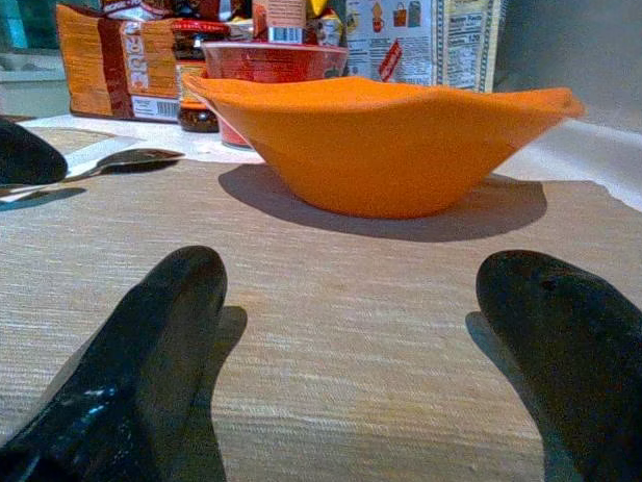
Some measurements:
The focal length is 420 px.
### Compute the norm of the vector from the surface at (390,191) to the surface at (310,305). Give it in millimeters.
72 millimeters.

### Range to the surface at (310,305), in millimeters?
121 millimeters.

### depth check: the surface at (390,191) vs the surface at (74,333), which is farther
The surface at (390,191).

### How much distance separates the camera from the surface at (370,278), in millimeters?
137 millimeters.

